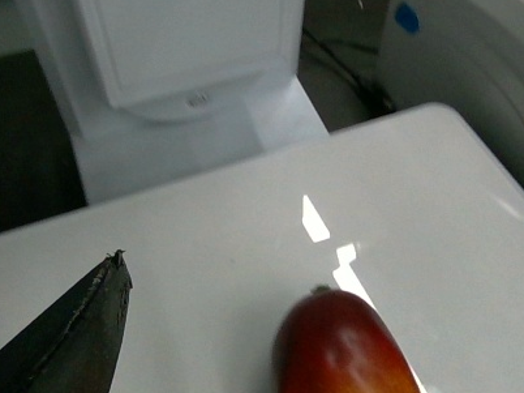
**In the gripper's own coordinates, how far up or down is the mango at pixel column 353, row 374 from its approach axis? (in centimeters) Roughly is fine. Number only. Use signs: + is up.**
-12

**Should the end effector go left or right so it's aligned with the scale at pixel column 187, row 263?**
left

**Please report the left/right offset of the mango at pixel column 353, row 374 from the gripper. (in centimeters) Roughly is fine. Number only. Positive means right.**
2

